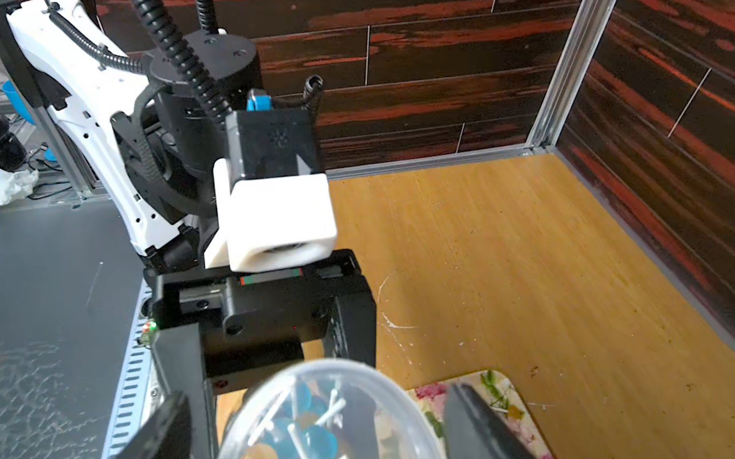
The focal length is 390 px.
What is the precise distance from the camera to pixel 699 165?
630 mm

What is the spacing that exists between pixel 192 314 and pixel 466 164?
752 mm

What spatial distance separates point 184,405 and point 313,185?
0.066 metres

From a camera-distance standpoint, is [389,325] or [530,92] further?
[530,92]

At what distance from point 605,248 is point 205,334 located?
720 millimetres

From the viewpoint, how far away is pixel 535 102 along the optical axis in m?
0.880

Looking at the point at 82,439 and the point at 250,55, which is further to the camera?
the point at 82,439

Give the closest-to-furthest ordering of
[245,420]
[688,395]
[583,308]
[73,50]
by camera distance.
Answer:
1. [245,420]
2. [73,50]
3. [688,395]
4. [583,308]

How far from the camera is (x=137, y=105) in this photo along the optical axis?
23.2 centimetres

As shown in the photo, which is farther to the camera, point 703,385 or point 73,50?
point 703,385

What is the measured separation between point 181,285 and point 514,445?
0.148 meters

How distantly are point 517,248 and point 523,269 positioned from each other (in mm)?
41

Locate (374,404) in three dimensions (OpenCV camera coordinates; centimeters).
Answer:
(0.1, 4.2, 10.7)

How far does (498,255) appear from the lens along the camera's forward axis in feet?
2.274

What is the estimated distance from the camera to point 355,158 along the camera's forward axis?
867 mm

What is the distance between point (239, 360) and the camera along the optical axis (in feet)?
0.596

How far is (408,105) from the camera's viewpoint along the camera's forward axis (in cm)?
80.3

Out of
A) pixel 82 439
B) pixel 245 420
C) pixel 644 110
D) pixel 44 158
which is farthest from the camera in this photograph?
pixel 44 158

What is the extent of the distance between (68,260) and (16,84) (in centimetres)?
38.2

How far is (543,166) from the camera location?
33.65 inches

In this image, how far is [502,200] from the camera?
30.80 inches

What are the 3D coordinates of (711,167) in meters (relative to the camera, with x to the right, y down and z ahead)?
(0.474, -0.086, 0.615)

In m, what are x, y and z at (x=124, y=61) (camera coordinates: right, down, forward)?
(-0.212, -0.137, 0.296)
